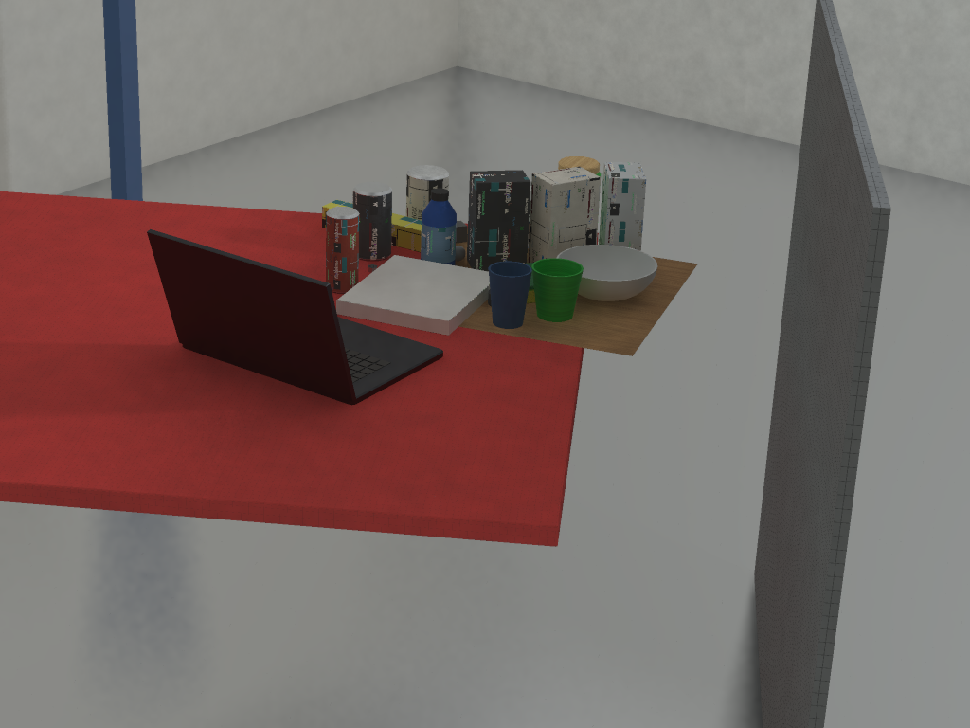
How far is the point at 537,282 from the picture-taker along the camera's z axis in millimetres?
3027

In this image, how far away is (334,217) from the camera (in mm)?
3070

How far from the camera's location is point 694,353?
15.288 ft

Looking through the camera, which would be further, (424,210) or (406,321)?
(424,210)

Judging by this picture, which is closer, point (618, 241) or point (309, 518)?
point (309, 518)

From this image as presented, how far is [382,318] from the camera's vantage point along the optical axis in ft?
9.89

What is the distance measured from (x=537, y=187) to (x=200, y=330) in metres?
0.67

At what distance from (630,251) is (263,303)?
0.75 metres

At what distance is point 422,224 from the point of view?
321.7cm

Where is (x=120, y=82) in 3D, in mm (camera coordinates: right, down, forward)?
(-885, -682, 4682)

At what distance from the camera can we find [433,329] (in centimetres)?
298.8

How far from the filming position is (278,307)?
269.9 cm

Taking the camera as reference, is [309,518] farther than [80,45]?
No

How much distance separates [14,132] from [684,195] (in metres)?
1.94

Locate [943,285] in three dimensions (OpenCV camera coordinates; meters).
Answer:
(1.223, -0.208, 5.134)

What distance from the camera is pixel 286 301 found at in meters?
2.68

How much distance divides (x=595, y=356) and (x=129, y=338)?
187.2 centimetres
